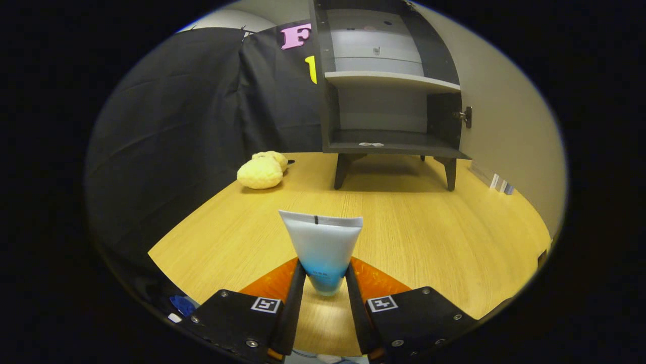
Q1. How far off is point (465, 193) from whoever took this picture?
A: 66.7 cm B: 135.9 cm C: 32.7 cm
A1. C: 32.7 cm

Q2. Quick check: how far is point (365, 85) from point (373, 214)?
A: 12.8 cm B: 40.8 cm C: 72.7 cm D: 22.8 cm
A2. B: 40.8 cm

Q3. how far point (305, 305) from point (465, 193)
A: 45.6 cm B: 9.7 cm C: 99.1 cm D: 21.0 cm
A3. A: 45.6 cm

Q4. Next: point (373, 214) or point (305, 305), which is closer to the camera?
A: point (373, 214) B: point (305, 305)
A4. B: point (305, 305)

Q5. If you measured from the camera, would point (365, 85) or point (299, 246) be closer?
A: point (299, 246) B: point (365, 85)
A5. A: point (299, 246)

